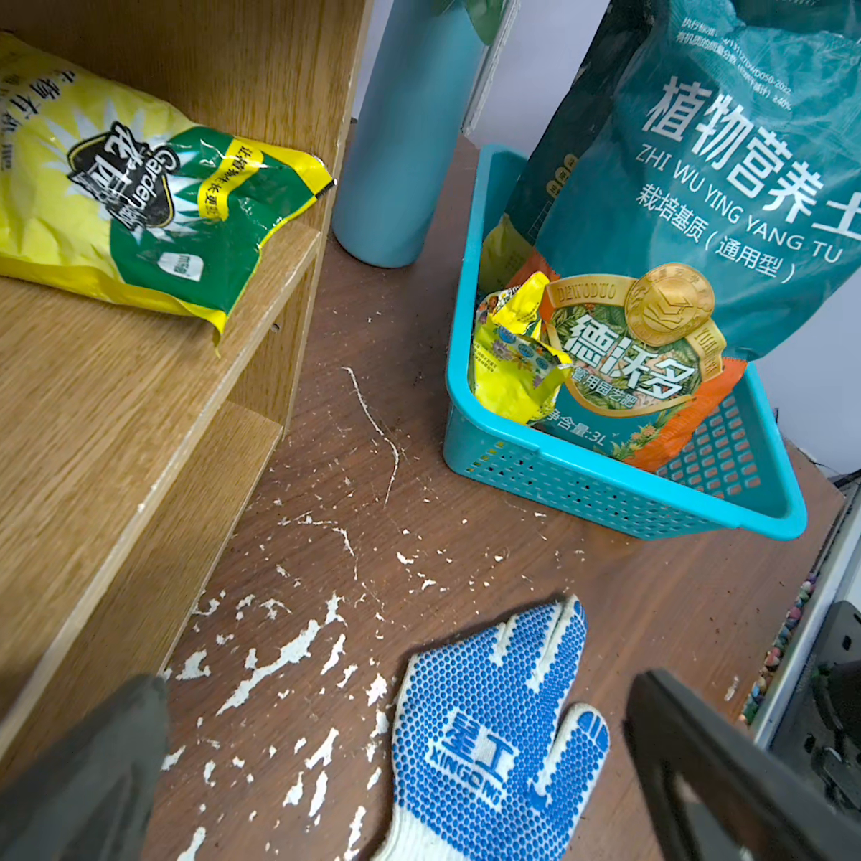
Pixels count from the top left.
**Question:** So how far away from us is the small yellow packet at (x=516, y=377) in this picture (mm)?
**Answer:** 321

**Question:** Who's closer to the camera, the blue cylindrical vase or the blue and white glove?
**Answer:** blue and white glove

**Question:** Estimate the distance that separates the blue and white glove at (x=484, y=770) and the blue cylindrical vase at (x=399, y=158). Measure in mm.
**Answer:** 429

